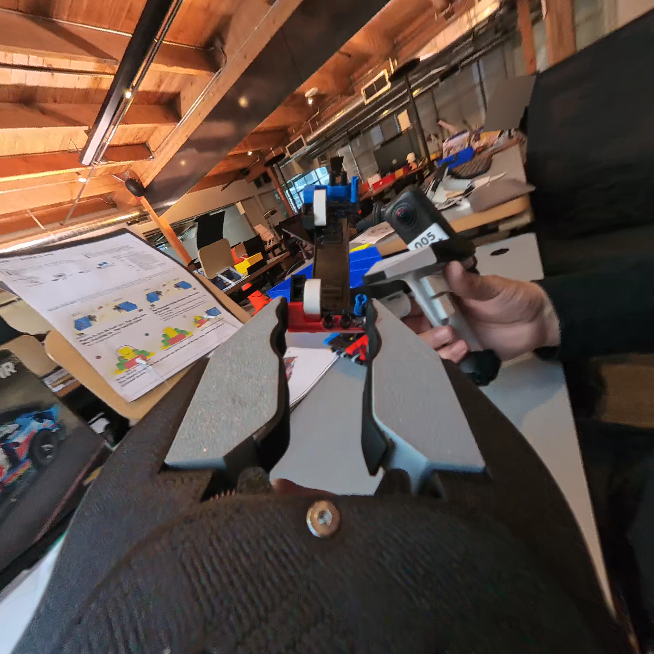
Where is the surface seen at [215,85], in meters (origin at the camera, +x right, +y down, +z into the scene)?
(-1.678, -3.629, 4.126)

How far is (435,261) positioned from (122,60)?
174.98 inches

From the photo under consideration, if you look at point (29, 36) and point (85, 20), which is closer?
point (29, 36)

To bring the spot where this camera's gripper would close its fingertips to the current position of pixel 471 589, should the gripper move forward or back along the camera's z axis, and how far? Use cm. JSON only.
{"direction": "back", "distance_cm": 11.0}

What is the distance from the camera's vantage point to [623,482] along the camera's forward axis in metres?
0.18

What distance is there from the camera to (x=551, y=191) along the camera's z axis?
104.7 centimetres

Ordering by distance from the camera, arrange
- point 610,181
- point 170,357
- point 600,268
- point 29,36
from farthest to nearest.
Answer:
point 29,36, point 610,181, point 170,357, point 600,268

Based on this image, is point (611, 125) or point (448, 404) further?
point (611, 125)

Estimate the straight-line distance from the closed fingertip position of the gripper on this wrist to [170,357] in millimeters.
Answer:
504

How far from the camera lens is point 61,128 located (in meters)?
3.52

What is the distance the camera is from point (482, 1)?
4.51m

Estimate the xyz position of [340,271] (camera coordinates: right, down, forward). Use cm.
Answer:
(0.8, -3.3, 16.4)

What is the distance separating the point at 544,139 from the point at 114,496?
5.093 ft

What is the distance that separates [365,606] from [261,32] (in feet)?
16.95

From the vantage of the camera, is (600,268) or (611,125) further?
(611,125)

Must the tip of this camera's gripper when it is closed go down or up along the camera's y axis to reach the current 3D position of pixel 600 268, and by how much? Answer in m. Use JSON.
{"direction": "up", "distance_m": 0.041}

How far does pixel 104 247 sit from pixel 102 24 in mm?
4090

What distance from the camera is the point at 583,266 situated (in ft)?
2.67

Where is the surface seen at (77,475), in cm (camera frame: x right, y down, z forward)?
(-40.8, 24.3, 44.8)

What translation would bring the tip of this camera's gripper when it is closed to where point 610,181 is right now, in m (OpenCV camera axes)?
(0.944, -0.469, 0.761)

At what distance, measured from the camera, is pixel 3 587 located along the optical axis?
355 mm

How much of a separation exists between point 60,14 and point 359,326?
4.59 metres

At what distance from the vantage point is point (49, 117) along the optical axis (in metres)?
3.46

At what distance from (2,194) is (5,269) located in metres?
6.43

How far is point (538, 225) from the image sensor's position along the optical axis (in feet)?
3.53

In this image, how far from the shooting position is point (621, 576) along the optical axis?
14.9 centimetres

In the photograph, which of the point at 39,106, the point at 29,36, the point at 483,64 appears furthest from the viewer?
the point at 483,64
